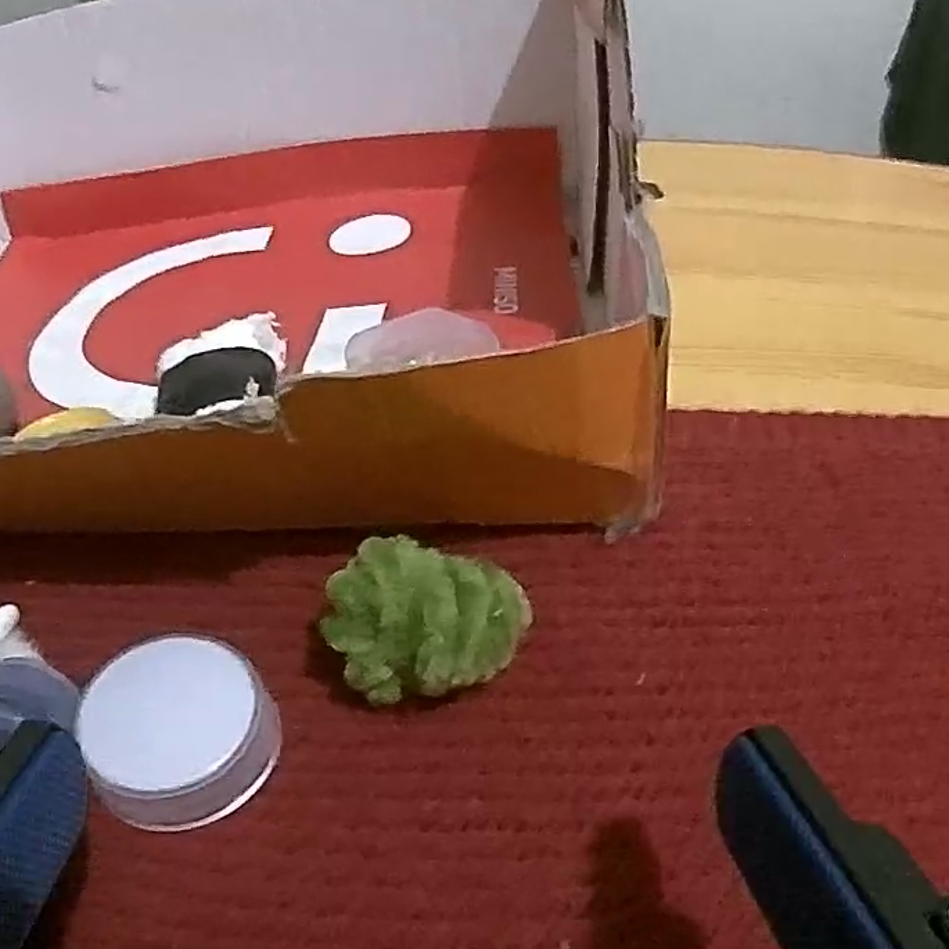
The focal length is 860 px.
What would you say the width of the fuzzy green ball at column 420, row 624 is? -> Somewhere near 3.3 centimetres.
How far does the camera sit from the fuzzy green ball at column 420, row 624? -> It's 14.4 centimetres away.
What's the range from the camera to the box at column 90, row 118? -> I'd estimate 31.4 centimetres.
